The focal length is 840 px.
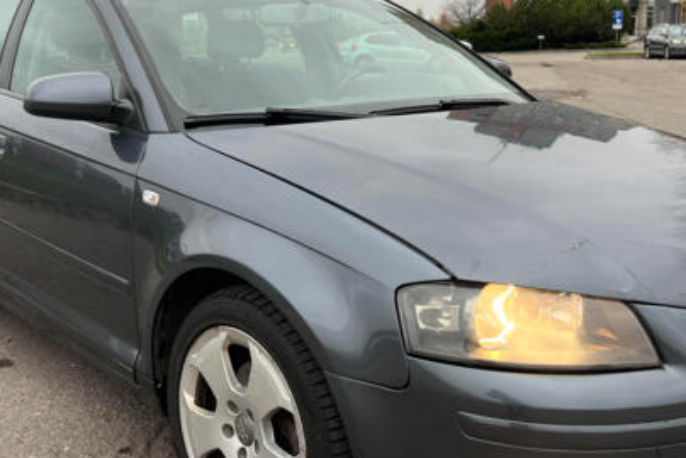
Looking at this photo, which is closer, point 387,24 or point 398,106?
point 398,106

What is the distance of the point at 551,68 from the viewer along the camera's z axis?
2570 centimetres

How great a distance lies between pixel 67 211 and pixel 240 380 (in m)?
0.94

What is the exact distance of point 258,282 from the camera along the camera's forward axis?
6.41 feet

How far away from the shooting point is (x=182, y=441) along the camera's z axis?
235 cm

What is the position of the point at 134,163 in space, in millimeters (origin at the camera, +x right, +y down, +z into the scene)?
(-601, -189, 2426)

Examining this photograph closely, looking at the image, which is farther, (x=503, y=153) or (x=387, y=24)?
(x=387, y=24)

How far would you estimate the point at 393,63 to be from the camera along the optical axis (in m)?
3.14

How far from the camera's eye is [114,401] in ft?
10.2

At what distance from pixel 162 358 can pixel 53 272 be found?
0.65 m

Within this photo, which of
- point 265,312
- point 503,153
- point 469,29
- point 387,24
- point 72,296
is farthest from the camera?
point 469,29

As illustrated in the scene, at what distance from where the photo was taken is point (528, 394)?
5.42 feet

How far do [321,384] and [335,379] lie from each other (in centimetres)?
6

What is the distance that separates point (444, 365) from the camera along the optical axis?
5.58ft

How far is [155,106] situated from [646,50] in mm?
34222

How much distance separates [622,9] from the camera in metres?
58.0

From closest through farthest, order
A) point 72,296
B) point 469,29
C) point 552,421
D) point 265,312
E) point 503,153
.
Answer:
point 552,421 → point 265,312 → point 503,153 → point 72,296 → point 469,29

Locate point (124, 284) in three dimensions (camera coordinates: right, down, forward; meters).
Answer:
(-0.64, 0.16, 2.47)

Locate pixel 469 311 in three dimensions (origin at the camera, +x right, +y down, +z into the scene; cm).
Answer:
(26, 17, 171)

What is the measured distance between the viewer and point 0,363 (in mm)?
3494

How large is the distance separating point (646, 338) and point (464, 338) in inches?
14.5

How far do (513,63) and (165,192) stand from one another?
99.3 ft

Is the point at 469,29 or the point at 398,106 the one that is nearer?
the point at 398,106
